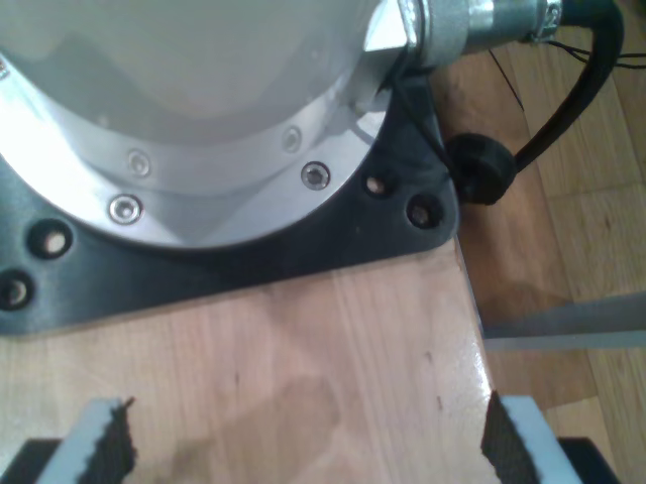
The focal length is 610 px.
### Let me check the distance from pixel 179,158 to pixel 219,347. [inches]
approx 3.3 in

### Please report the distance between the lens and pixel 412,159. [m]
About 0.195 m from the camera.

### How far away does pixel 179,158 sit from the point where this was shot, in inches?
The depth is 4.3 in.

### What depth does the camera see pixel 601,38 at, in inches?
Around 8.9 in.

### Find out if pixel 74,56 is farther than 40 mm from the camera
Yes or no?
yes

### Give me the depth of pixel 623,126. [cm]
The depth is 110.0 cm.

